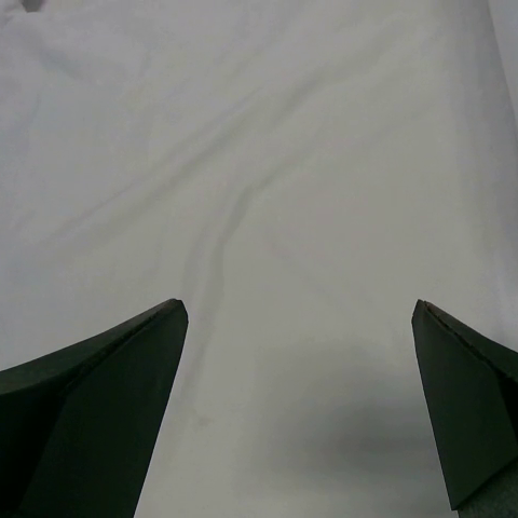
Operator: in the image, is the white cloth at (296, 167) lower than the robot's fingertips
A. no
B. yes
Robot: A
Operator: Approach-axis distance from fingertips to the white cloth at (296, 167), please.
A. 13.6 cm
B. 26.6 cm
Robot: A
